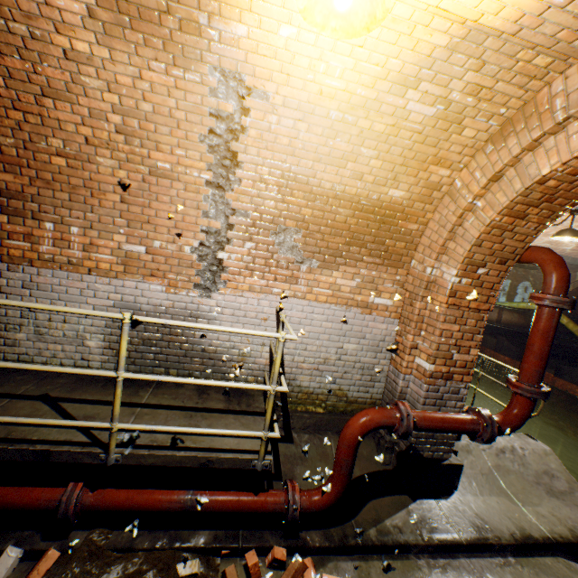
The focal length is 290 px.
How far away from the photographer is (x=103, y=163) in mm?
3197

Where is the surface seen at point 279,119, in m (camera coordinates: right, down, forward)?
(-0.10, -1.74, 2.96)

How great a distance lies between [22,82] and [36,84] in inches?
5.0

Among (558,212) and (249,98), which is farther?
(558,212)

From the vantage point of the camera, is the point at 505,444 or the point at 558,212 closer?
the point at 558,212

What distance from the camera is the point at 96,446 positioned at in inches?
101

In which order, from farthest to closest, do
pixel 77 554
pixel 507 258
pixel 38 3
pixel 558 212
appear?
pixel 507 258
pixel 558 212
pixel 77 554
pixel 38 3

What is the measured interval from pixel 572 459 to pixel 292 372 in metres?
16.1

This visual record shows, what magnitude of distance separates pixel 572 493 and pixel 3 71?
8635 millimetres

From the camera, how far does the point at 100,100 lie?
2832 mm

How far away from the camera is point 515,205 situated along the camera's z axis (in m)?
2.96

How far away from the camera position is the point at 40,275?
11.4 feet

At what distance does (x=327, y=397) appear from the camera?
4328mm

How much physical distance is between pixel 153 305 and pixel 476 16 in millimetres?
4059

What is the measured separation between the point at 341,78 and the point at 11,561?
4.97 meters

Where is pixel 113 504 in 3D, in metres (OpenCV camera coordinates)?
(-1.58, 1.94, 2.60)

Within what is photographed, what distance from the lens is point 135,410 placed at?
10.4 ft

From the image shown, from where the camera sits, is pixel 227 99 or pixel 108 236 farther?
pixel 108 236

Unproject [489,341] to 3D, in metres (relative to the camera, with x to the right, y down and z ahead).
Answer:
(11.98, 3.15, 17.23)

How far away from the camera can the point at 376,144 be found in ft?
10.4

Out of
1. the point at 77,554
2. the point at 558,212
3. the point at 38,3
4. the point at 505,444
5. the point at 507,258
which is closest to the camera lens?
the point at 38,3

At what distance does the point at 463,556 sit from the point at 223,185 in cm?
499

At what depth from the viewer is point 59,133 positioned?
3.01 meters
